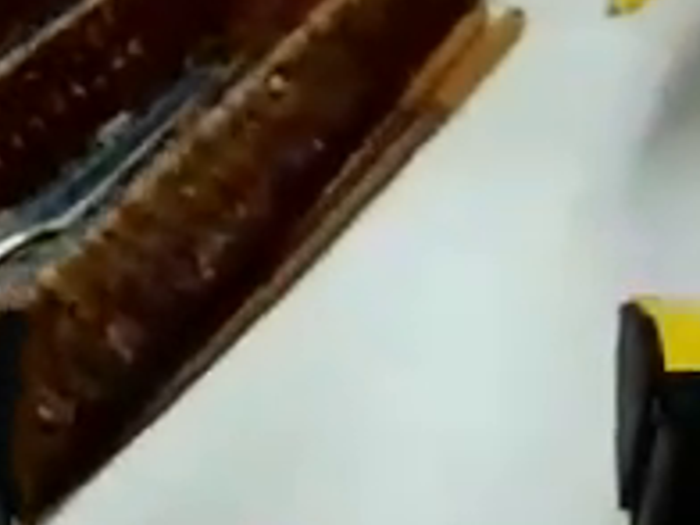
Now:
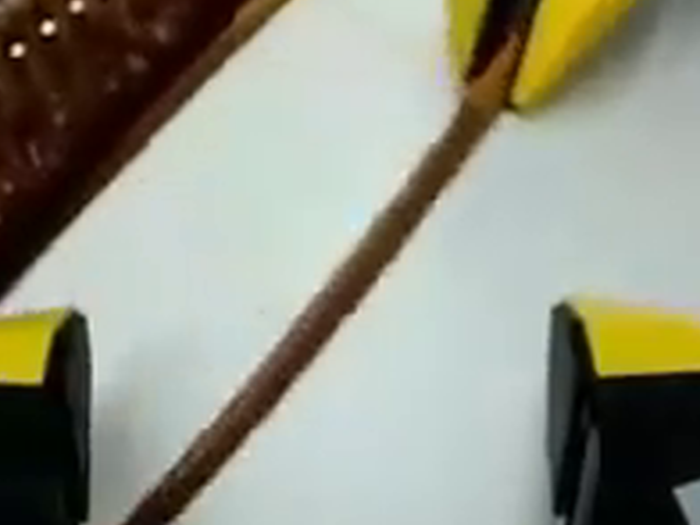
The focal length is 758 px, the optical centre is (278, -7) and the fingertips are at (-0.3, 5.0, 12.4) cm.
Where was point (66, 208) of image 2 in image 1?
[278, 281]
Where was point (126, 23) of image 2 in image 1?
[310, 114]
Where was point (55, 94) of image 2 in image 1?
[262, 177]
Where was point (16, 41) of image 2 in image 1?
[236, 135]
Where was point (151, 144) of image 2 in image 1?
[350, 231]
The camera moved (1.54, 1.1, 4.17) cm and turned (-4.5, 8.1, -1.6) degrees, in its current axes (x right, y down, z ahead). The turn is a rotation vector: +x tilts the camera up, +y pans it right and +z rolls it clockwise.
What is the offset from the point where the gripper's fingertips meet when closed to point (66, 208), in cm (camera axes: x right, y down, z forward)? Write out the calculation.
In image 1: (278, 281)
Lens distortion: too large to triangulate
Depth by eye ≈ 17.0 cm
Right of the camera ≈ -5.0 cm
Down from the camera ≈ 5.1 cm
From the fingertips = (right, down, depth) - fingertips = (-5.0, 5.1, 17.0) - (-0.3, 5.0, 12.4) = (-4.7, 0.1, 4.6) cm
Would closing now pinch that exact spot? no
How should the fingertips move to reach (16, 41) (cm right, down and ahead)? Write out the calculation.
In image 1: (236, 135)
Lens distortion: too large to triangulate
Depth by eye ≈ 14.9 cm
Right of the camera ≈ -5.4 cm
Down from the camera ≈ 1.0 cm
From the fingertips = (right, down, depth) - fingertips = (-5.4, 1.0, 14.9) - (-0.3, 5.0, 12.4) = (-5.1, -4.0, 2.5) cm
Would closing now pinch that exact spot? no
